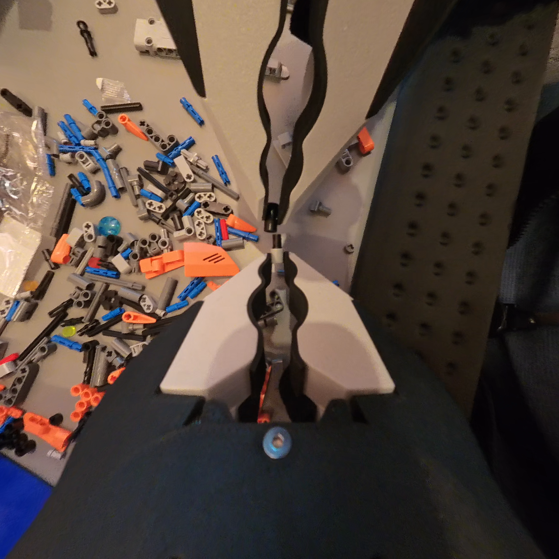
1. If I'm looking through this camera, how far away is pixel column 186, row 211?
About 18 cm.
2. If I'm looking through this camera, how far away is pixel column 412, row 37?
About 7 cm.
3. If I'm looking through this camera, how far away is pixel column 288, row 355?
About 18 cm.
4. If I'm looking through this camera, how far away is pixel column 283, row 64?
About 19 cm.
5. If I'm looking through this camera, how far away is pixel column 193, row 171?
About 18 cm.
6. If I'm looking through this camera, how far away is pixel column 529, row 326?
About 16 cm.
